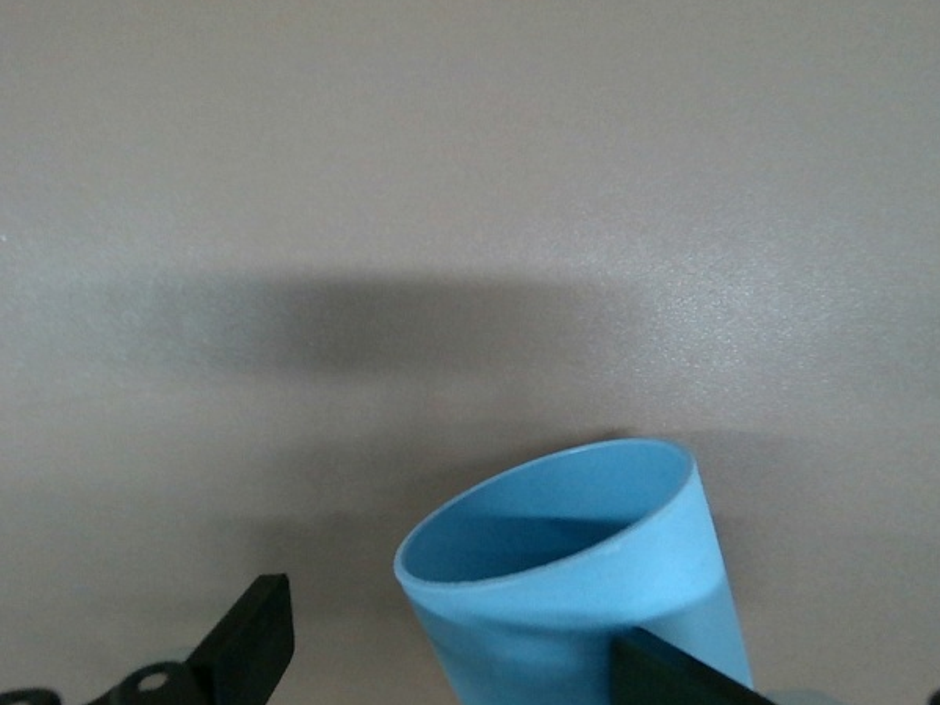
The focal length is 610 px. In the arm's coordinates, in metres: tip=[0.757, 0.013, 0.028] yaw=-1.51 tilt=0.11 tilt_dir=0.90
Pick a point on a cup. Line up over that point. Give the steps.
Cup: at (619, 556)
Where the gripper would land: (465, 583)
Offset right in the image ≈ 0.037 m
Offset up in the image ≈ 0.020 m
Image right, in the arm's axes = (cos(yaw), sin(yaw)) = (cos(-1.51), sin(-1.51)) = (0.061, -0.998)
Image up, in the arm's axes = (-sin(yaw), cos(yaw)) = (0.998, 0.061)
Move = offset right · image right + offset up · image up = 0.037 · (0.061, -0.998) + 0.020 · (0.998, 0.061) = (0.022, -0.036) m
New position = tip + move = (0.757, 0.013) + (0.022, -0.036) = (0.779, -0.023) m
Distance to move = √(0.022² + (-0.036)²) = 0.042 m
Already lined up (within 0.02 m)? 0.042 ≥ 0.02, so no
